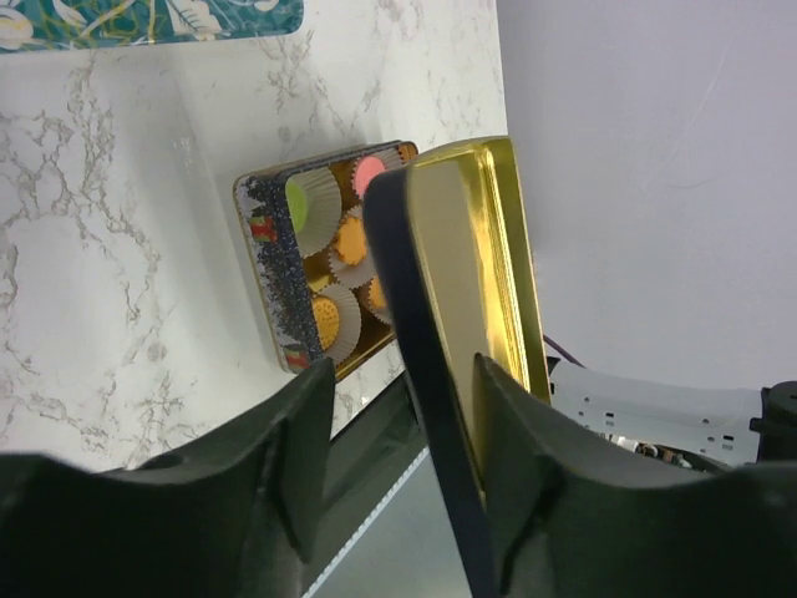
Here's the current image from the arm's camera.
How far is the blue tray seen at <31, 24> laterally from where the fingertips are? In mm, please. 189mm left.
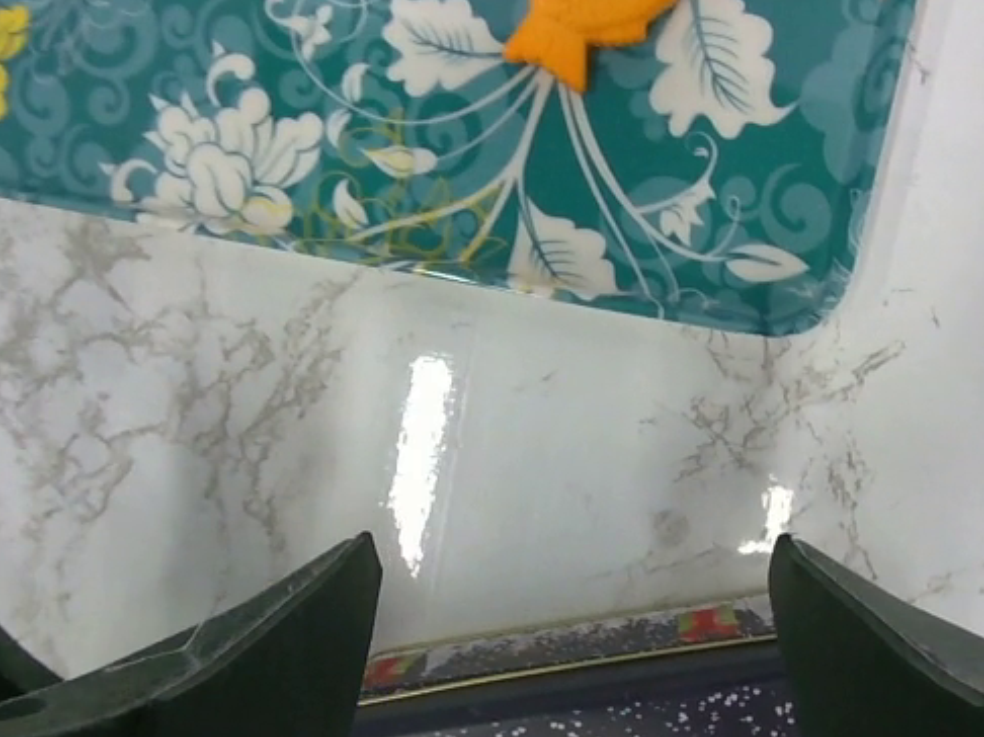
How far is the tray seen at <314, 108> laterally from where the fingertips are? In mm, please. 88mm left.
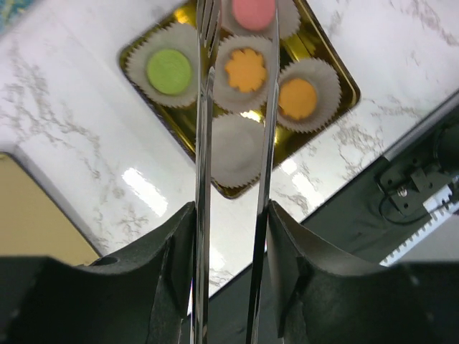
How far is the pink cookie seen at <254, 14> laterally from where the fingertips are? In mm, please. 23mm right.
